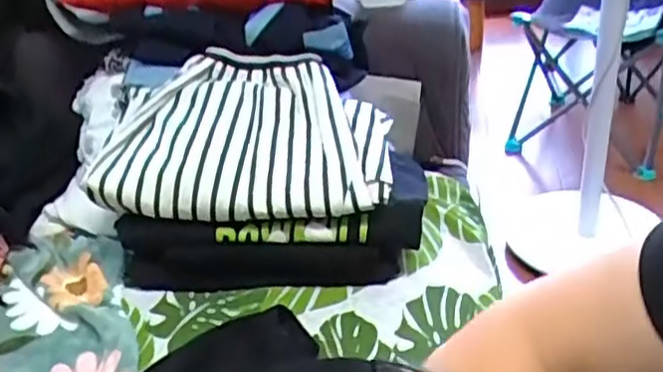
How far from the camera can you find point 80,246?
2.725 feet

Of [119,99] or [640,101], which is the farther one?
[640,101]

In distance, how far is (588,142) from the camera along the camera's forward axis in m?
1.43

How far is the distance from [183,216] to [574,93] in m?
1.49

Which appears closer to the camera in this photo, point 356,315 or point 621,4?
point 356,315

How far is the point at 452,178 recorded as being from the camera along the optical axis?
954mm

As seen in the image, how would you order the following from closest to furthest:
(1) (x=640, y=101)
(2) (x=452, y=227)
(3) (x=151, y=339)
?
(3) (x=151, y=339), (2) (x=452, y=227), (1) (x=640, y=101)

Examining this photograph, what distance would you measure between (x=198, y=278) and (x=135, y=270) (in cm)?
7.4

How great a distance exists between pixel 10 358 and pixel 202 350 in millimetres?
203

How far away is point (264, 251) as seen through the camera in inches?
28.45

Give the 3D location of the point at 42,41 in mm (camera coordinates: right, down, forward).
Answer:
(-431, -216, 1025)

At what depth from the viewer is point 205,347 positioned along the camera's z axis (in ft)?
2.31

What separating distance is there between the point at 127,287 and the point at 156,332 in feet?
0.26

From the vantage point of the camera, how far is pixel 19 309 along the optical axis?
2.507 ft

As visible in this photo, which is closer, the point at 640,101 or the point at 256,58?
the point at 256,58

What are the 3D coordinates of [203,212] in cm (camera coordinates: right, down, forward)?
(-13.2, 2.7, 70.7)

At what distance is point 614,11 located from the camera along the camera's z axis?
4.285 ft

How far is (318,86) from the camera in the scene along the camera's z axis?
2.423 feet

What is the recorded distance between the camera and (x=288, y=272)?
29.25 inches

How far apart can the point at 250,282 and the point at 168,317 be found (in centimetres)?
9.5

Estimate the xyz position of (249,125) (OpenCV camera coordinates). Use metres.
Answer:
(-0.088, -0.065, 0.737)

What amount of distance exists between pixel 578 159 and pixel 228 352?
5.841ft

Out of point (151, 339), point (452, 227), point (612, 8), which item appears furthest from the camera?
point (612, 8)
